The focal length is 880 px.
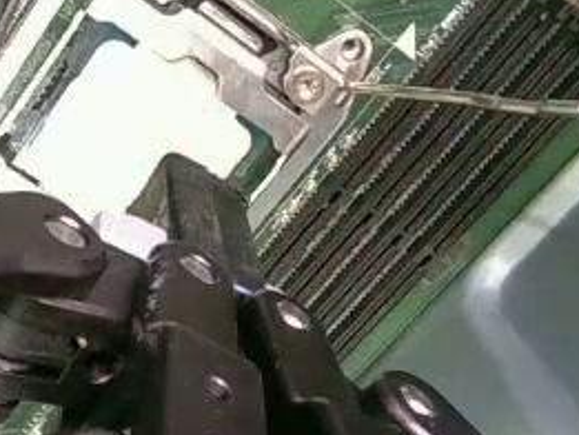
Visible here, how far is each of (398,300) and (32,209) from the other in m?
0.149

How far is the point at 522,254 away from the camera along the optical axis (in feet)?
0.788

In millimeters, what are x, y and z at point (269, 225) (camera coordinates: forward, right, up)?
(229, -6, -2)

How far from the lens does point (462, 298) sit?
0.243 metres

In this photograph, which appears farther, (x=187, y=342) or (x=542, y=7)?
(x=542, y=7)

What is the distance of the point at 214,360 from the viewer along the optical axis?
9.7 cm

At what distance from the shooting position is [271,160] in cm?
21.8

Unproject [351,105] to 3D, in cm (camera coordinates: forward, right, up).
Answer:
(22.1, 1.4, 2.7)

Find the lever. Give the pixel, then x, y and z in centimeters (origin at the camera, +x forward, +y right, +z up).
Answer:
[464, 98], at (21.9, 4.0, 2.8)

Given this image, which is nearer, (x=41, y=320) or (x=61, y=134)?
(x=41, y=320)

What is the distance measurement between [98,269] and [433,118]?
131 mm

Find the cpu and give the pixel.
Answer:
[127, 114]

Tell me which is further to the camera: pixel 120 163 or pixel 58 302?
pixel 120 163

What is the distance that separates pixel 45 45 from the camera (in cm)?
20.0

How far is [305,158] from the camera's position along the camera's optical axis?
0.728 feet

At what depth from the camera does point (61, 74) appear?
7.98 inches

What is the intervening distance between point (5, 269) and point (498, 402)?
0.145 metres

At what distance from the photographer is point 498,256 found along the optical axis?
24.3cm

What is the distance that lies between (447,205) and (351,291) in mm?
33
